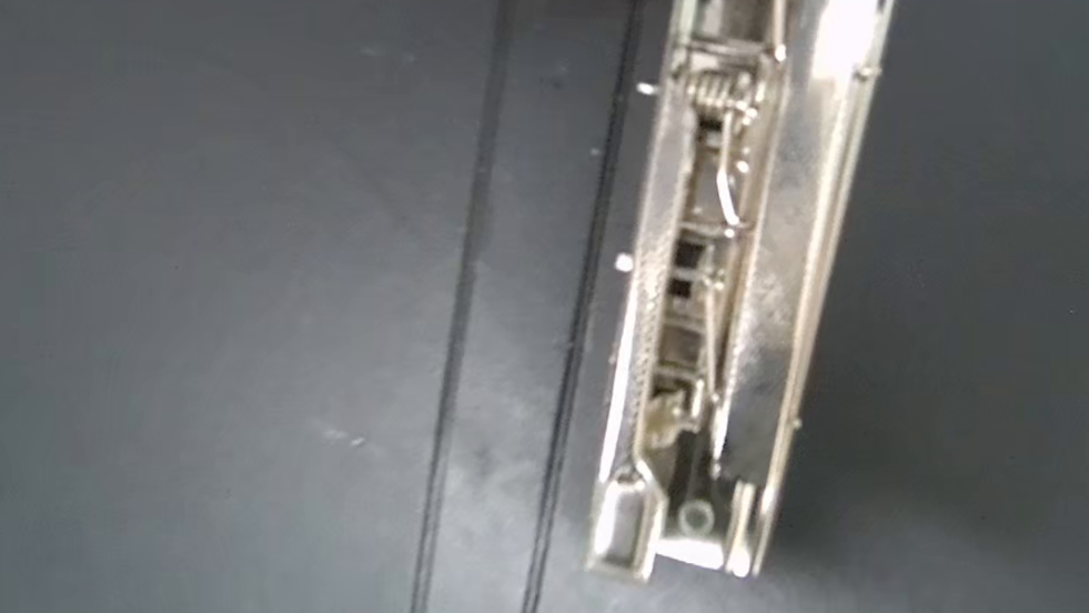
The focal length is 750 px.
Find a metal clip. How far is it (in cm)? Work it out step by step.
Location: (784, 17)
Edge pixels: (642, 192), (837, 236)
Size in the image = sqrt((837 - 642)**2 + (236 - 192)**2) = 200 px
Actual size ~ 3.1 cm
Distance from the camera = focal length * actual size / size in the image = 750 * 3.1 / 200 = 11.6 cm
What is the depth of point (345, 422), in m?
0.136
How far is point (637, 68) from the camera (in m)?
0.119
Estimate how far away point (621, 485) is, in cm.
11.7
